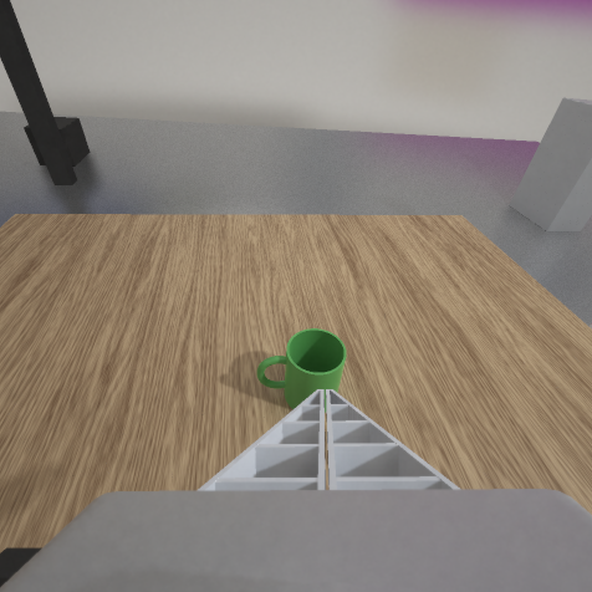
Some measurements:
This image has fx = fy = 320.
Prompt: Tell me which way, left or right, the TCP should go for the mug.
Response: left

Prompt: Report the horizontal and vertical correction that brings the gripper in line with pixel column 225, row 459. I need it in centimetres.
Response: 11.4 cm to the left, 14.7 cm down

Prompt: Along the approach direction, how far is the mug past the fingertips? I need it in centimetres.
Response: 30.4 cm

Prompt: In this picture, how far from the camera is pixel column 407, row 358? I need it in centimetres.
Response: 52.2 cm

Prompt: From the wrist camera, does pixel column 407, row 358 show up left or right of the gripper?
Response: right

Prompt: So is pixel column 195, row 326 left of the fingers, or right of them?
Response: left

